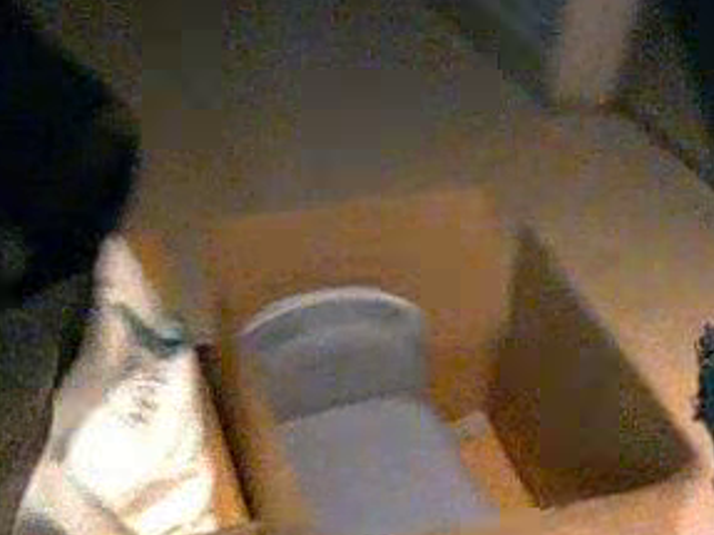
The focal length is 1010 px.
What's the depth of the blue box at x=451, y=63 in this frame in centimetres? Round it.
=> This photo doesn't show any blue box.
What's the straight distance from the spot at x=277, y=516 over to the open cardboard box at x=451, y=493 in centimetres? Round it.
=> 22 centimeters
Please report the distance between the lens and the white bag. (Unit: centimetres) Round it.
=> 75 centimeters
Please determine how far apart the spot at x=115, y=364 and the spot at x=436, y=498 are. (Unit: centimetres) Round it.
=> 31 centimeters
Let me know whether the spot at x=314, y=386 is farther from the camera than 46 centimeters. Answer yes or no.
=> Yes
